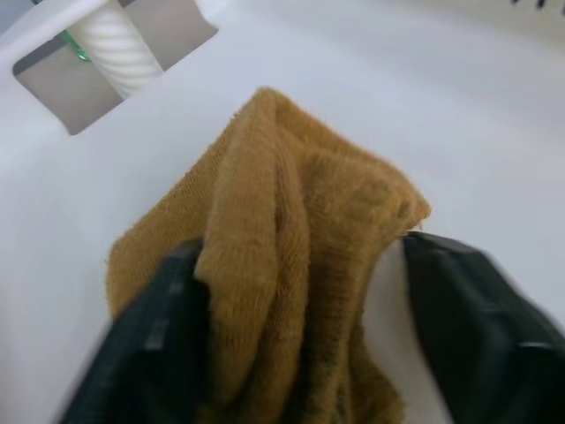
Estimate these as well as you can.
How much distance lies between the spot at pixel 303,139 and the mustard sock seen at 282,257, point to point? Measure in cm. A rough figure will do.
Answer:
approximately 4 cm
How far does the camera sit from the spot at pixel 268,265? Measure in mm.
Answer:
approximately 69 mm
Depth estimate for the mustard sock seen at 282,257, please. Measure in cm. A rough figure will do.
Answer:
approximately 7 cm
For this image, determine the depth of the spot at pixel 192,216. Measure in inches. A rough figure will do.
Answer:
approximately 4 in
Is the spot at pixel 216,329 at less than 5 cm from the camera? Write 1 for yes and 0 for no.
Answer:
0
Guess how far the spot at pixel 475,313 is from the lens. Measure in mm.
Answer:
approximately 64 mm
